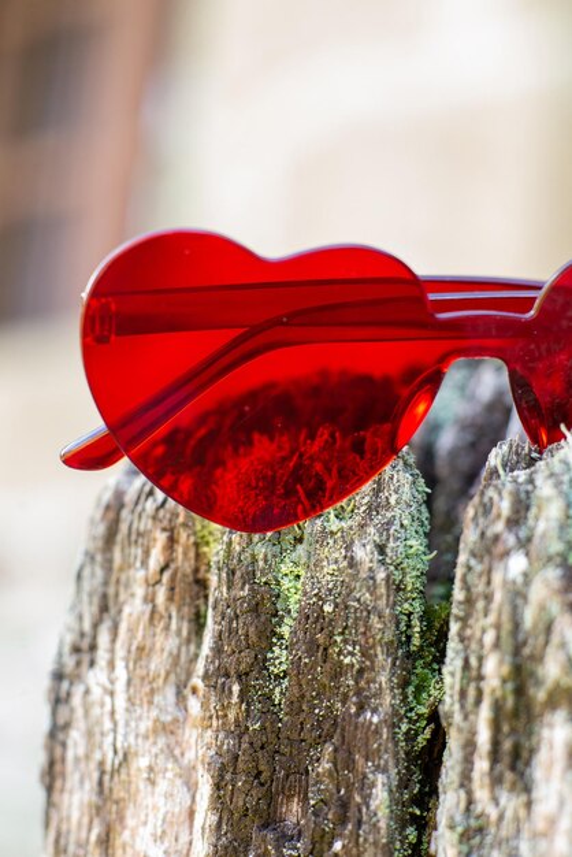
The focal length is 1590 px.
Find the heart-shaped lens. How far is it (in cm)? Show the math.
Position in the image: (257, 371)
Edges: (85, 352), (435, 390)
Apparent size = √((435 − 85)² + (390 − 352)²) = 352 px
Physical size ≈ 6.4 cm
Distance from the camera = focal length × physical size ÷ apparent size = 1590 × 6.4 ÷ 352 = 28.9 cm
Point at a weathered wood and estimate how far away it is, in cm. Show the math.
Position in the image: (251, 682)
Edges: (45, 772), (426, 605)
Apparent size = √((426 − 45)² + (772 − 605)²) = 416 px
Physical size ≈ 7.6 cm
Distance from the camera = focal length × physical size ÷ apparent size = 1590 × 7.6 ÷ 416 = 29.0 cm
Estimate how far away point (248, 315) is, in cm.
28.5
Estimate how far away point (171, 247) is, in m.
0.282
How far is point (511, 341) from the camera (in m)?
0.296
